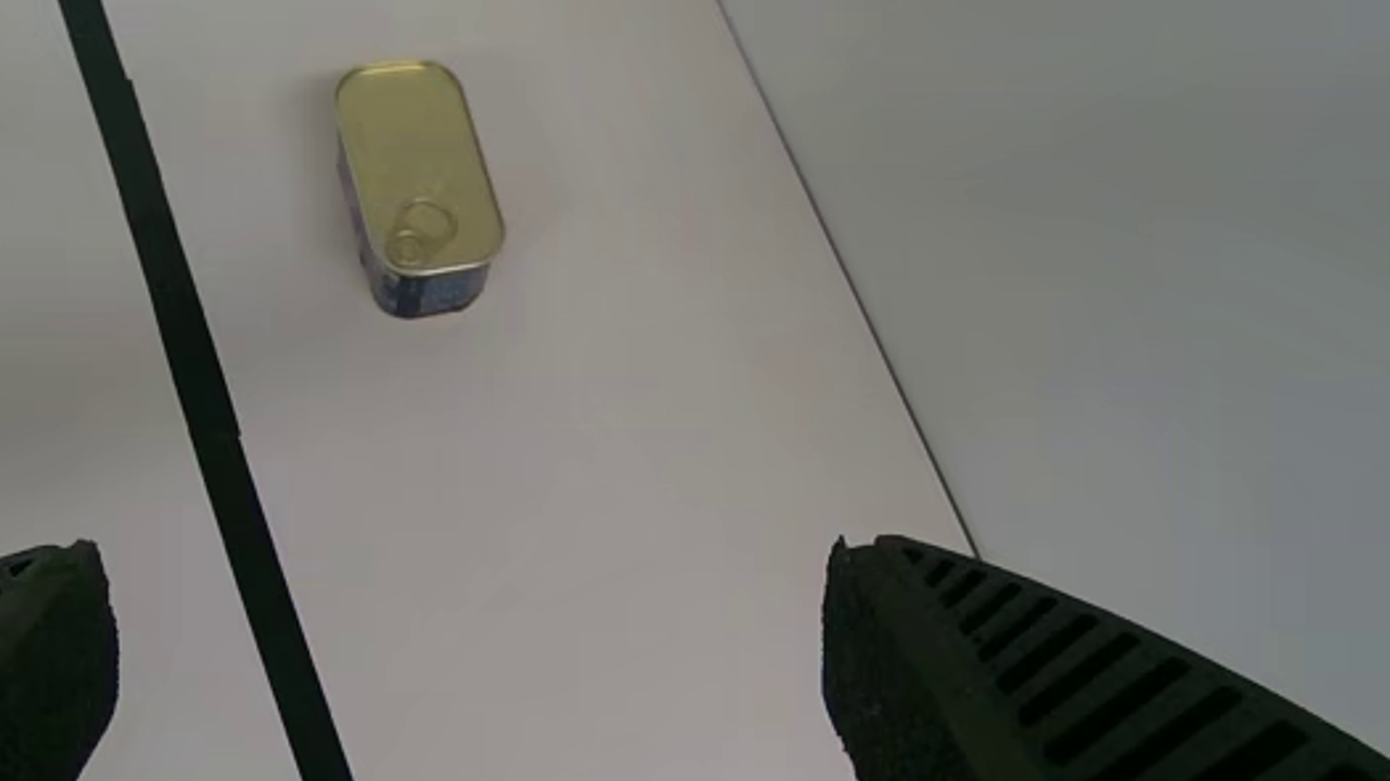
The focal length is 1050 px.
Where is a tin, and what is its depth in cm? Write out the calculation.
Pixel: (417, 170)
Edge pixels: (389, 62), (449, 311)
Apparent size = sqrt((449 - 389)**2 + (311 - 62)**2) = 256 px
True size ~ 10.8 cm
Depth = focal length * true size / apparent size = 1050 * 10.8 / 256 = 44.3 cm
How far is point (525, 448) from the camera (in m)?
0.454
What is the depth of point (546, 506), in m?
0.448
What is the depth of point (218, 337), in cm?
44.0
